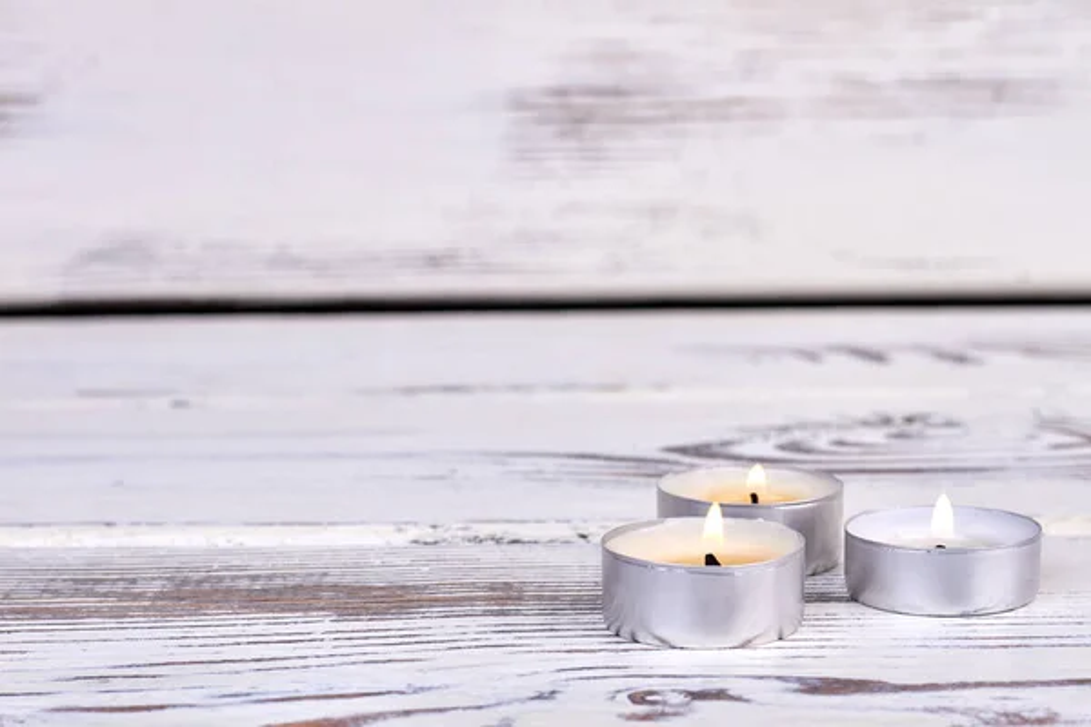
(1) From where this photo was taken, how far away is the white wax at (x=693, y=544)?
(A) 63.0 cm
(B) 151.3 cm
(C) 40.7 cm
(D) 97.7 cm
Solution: (C) 40.7 cm
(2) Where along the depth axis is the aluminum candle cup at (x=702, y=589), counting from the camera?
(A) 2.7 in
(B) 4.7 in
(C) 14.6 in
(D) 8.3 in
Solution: (C) 14.6 in
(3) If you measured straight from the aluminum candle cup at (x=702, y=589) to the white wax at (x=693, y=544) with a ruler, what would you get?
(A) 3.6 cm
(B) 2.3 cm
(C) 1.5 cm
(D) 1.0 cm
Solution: (A) 3.6 cm
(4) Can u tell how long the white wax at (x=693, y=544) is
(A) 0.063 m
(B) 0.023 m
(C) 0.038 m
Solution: (C) 0.038 m
